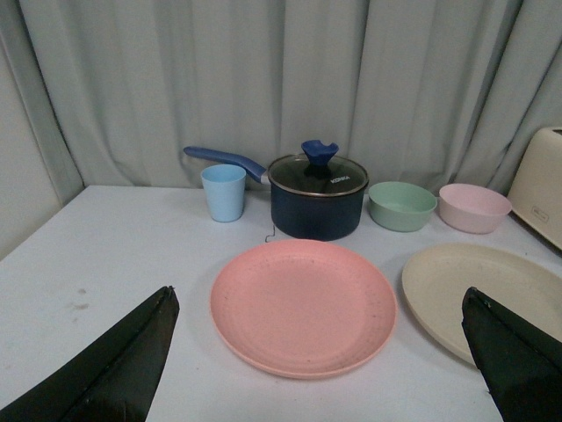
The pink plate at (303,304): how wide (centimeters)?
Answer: 22.2 cm
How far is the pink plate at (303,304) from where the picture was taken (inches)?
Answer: 17.7 in
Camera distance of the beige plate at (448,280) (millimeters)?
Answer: 493 mm
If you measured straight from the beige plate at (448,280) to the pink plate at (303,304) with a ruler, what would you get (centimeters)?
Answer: 21.3 cm
